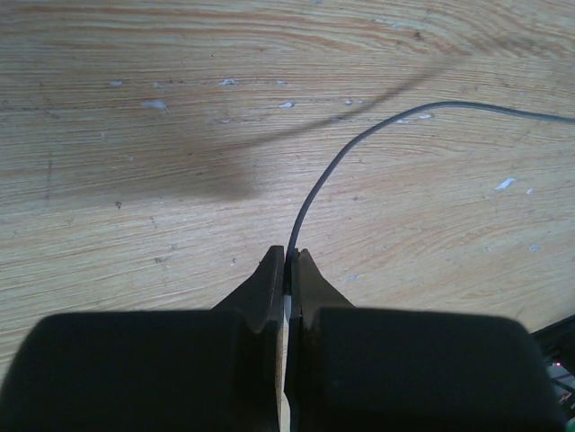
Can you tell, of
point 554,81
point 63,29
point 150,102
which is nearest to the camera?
point 63,29

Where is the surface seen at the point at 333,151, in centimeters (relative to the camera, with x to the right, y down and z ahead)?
(2.2, -3.0, 17.0)

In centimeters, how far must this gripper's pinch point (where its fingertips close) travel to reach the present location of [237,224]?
3.0

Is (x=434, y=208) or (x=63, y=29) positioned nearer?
(x=63, y=29)

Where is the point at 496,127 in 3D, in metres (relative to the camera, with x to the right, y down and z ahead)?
(0.124, -0.051, 0.208)

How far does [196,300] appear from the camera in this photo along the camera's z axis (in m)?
0.19

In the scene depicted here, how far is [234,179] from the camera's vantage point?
15.7cm

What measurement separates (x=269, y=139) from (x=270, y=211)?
0.124ft

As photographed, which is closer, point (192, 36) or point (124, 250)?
point (192, 36)

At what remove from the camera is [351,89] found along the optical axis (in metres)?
0.16

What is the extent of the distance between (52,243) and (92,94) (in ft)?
0.21

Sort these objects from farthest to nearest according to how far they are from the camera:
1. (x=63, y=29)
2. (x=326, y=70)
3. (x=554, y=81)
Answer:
(x=554, y=81) > (x=326, y=70) > (x=63, y=29)

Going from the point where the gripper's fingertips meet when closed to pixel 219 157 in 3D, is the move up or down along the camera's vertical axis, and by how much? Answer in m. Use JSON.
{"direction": "up", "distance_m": 0.042}

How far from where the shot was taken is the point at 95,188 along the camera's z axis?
135 millimetres

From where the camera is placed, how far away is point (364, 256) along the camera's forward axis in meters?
0.22

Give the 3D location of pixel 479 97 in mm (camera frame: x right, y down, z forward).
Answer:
(104, -63, 190)

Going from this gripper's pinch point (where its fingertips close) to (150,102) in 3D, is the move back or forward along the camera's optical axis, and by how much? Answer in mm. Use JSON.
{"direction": "back", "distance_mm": 23}

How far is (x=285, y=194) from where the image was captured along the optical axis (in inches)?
6.79

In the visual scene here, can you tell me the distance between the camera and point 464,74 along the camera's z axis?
177mm

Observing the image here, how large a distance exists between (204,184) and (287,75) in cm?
5.7

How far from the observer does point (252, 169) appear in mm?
158

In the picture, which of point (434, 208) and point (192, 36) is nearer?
point (192, 36)

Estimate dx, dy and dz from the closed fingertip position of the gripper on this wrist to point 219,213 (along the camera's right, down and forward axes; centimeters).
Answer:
(-2.5, -1.8, 1.3)

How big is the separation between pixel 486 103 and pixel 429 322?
0.660ft

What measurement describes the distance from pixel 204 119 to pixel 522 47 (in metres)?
0.17

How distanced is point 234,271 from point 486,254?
21.6cm

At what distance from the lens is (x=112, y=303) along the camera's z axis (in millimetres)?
167
